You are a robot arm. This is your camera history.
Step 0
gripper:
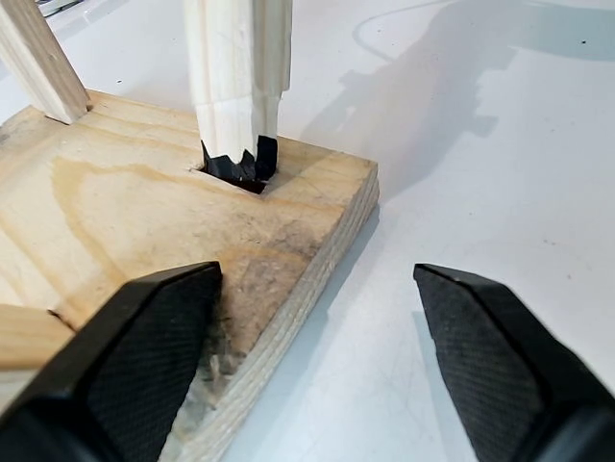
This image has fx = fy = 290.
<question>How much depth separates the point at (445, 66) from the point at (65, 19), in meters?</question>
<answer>0.20</answer>
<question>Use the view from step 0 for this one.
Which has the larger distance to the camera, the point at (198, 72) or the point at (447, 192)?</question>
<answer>point at (447, 192)</answer>
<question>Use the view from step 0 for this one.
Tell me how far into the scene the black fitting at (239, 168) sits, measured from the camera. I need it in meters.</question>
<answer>0.13</answer>
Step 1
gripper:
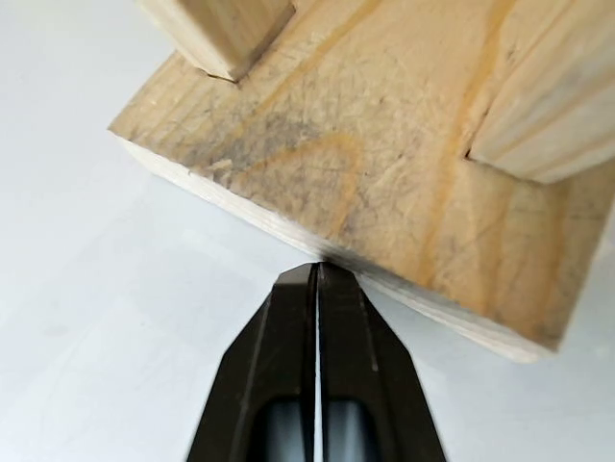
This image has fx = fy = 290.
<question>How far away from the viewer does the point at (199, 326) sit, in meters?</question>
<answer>0.11</answer>
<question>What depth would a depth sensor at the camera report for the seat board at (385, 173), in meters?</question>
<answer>0.08</answer>
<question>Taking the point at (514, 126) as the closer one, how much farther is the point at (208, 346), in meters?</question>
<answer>0.05</answer>
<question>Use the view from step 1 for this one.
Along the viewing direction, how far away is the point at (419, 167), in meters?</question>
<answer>0.08</answer>
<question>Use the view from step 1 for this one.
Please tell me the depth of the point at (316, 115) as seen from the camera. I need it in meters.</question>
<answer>0.09</answer>
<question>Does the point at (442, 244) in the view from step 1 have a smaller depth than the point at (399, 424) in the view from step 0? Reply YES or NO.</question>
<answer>YES</answer>
